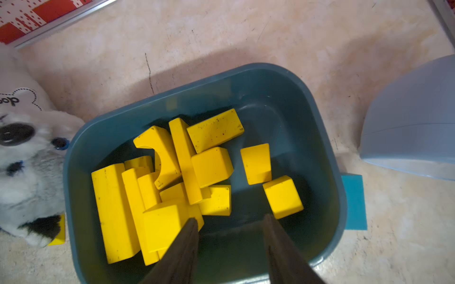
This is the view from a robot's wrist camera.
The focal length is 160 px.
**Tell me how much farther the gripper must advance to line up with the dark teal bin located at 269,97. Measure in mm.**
125 mm.

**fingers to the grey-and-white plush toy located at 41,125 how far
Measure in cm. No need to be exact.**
20 cm.

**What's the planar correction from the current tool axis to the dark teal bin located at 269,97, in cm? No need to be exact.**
Right by 5 cm; up by 5 cm.

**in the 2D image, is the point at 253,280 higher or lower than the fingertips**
Lower.

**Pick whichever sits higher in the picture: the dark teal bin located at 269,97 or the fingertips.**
The dark teal bin located at 269,97.

